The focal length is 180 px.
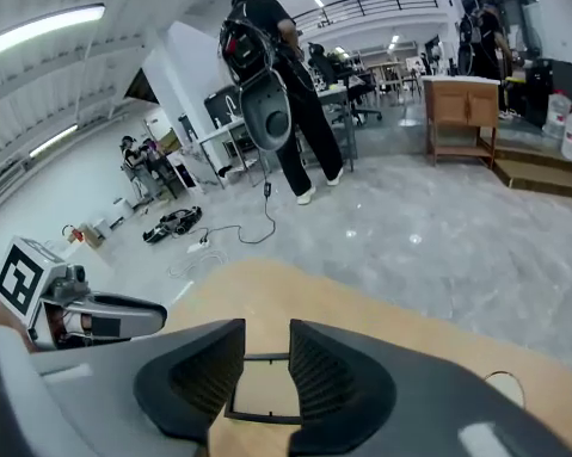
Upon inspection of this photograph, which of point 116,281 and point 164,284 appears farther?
point 116,281

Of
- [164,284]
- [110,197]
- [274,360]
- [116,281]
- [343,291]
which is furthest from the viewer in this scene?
[110,197]

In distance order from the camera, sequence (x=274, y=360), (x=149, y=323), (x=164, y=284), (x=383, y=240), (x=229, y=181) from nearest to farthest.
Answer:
(x=149, y=323) < (x=274, y=360) < (x=383, y=240) < (x=164, y=284) < (x=229, y=181)

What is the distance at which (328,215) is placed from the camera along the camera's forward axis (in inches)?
51.96

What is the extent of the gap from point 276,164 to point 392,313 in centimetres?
247.8

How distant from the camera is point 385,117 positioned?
79.93 inches

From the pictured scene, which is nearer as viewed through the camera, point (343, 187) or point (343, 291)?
point (343, 291)

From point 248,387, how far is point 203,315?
0.213 m

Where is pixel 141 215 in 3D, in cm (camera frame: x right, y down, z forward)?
(-334.1, -34.1, 343.3)

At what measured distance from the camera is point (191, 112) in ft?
7.355

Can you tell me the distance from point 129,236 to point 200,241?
2272 millimetres

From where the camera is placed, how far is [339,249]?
1.044 meters

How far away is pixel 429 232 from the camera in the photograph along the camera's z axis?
930 millimetres

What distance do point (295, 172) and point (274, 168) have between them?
1.199 meters

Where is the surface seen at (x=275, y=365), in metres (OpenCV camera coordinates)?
(-0.014, 0.239, 0.266)

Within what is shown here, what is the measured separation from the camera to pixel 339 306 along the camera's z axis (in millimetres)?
323

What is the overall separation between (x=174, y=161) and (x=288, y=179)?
215.1cm

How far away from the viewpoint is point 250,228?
1508 mm

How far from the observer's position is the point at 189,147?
94.27 inches

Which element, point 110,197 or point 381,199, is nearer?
point 381,199

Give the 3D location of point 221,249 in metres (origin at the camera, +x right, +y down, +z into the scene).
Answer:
(-0.523, 0.174, 1.399)

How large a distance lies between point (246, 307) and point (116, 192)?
238.79 inches

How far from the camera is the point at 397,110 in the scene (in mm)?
2262
